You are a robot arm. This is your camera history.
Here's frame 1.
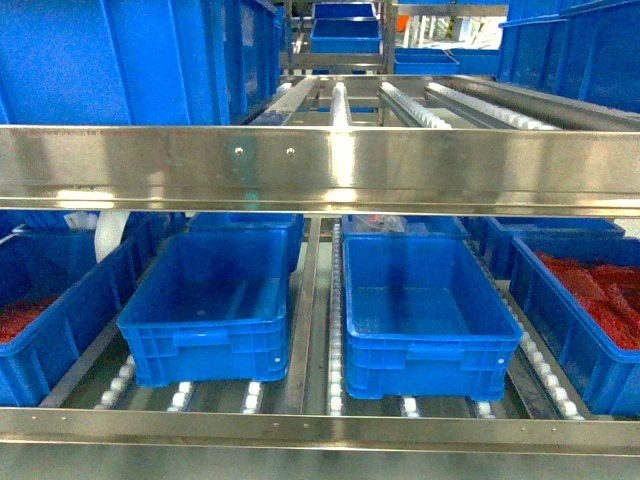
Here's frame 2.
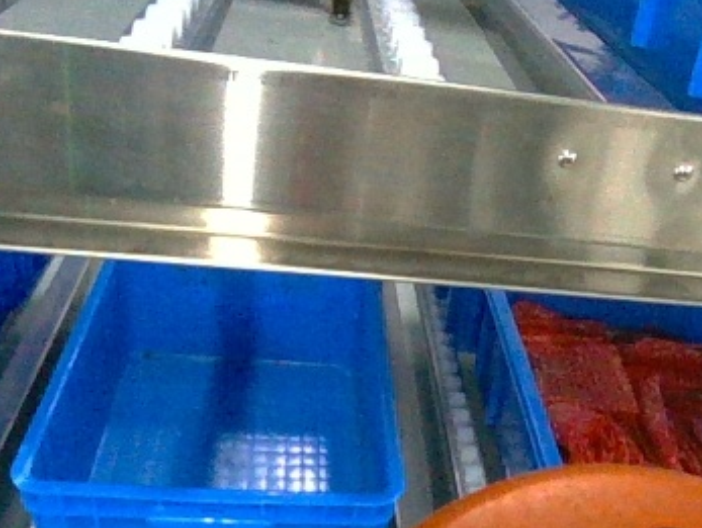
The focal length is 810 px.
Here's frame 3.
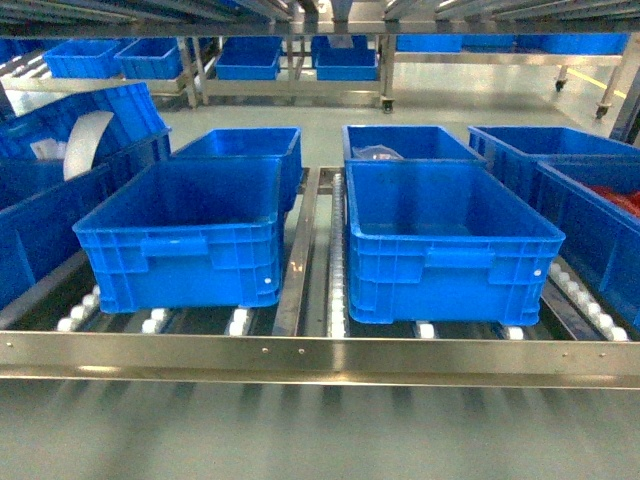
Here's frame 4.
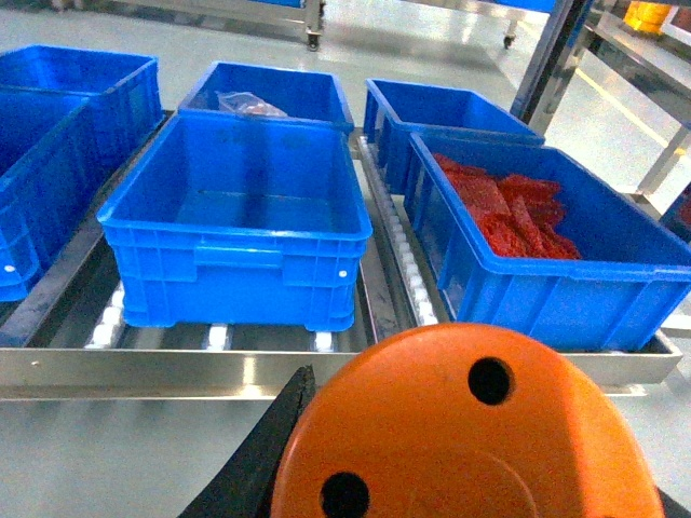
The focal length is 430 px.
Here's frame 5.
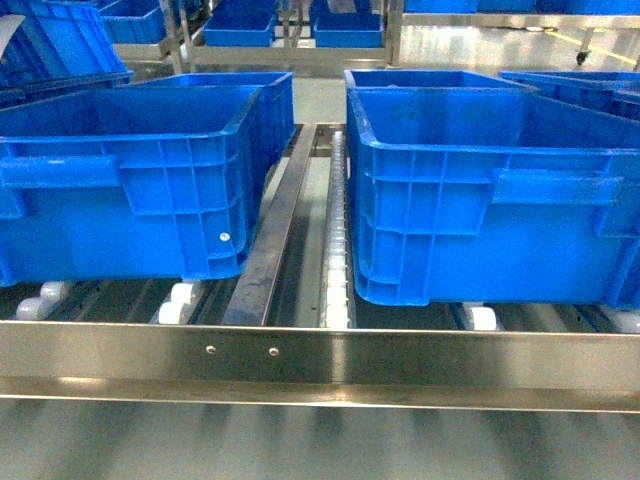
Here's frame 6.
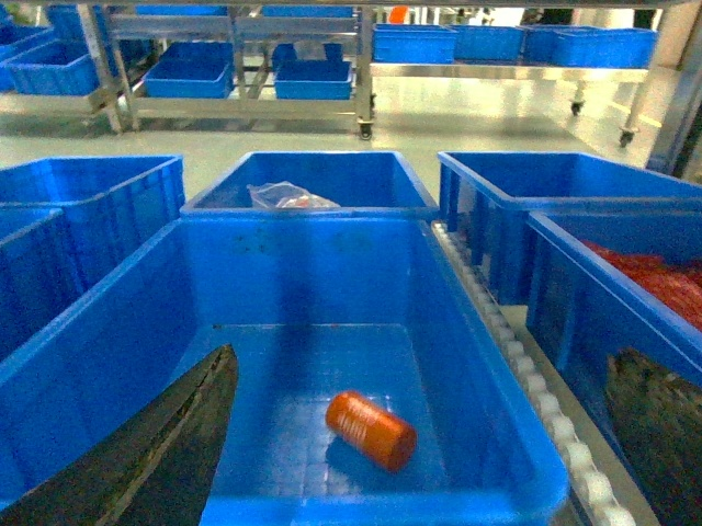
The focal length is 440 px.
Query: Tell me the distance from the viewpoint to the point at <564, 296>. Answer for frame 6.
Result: Seen from the camera, the point at <564, 296> lies at a depth of 500 mm.
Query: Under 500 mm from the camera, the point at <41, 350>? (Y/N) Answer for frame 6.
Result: Y
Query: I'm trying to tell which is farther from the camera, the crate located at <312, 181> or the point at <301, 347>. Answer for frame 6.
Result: Between the point at <301, 347> and the crate located at <312, 181>, the one that lies farther from the camera is the crate located at <312, 181>.
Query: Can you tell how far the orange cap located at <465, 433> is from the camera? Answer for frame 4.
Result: From where the picture was taken, the orange cap located at <465, 433> is about 68 mm away.
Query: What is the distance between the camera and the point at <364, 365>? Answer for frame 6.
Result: The range from the camera to the point at <364, 365> is 554 mm.
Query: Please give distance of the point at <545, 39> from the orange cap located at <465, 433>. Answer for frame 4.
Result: A straight line from the point at <545, 39> to the orange cap located at <465, 433> would be 1238 mm long.
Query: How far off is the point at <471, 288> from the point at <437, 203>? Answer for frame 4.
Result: From the point at <437, 203> to the point at <471, 288> it is 199 mm.
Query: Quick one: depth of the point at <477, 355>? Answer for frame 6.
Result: Measured from the camera, the point at <477, 355> is 309 mm away.
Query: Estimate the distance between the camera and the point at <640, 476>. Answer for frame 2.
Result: Measured from the camera, the point at <640, 476> is 67 mm away.
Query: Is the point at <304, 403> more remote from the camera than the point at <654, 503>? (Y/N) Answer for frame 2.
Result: Y
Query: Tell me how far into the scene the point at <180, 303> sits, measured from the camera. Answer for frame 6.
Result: Along the camera's viewing axis, the point at <180, 303> is 531 mm out.
